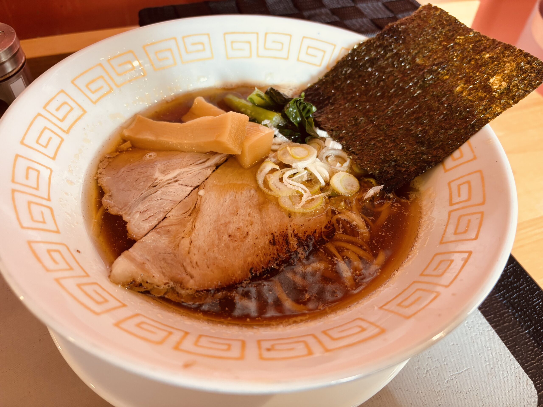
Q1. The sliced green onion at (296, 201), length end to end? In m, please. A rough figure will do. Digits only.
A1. 0.02

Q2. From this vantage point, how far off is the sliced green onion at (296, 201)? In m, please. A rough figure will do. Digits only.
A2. 0.22

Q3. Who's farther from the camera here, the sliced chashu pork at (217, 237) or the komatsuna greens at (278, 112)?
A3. komatsuna greens

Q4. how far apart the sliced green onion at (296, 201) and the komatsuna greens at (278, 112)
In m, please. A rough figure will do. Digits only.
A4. 0.06

